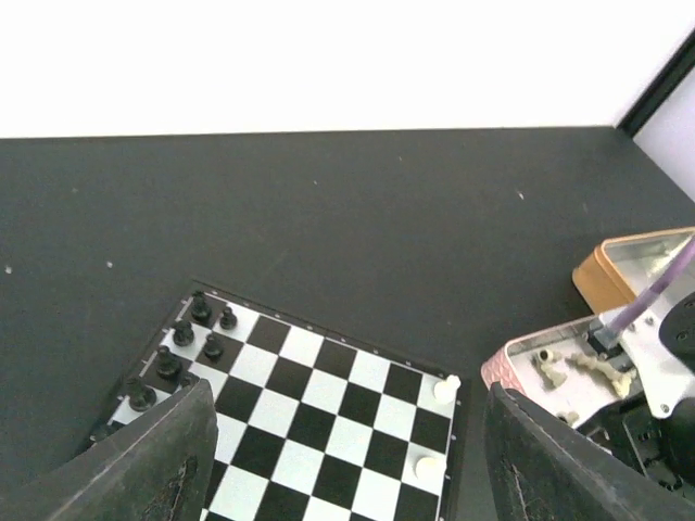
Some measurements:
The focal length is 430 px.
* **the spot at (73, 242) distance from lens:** 16.6in
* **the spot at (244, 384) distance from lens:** 13.9in
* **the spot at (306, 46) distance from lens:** 20.7in
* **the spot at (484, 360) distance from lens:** 16.7in
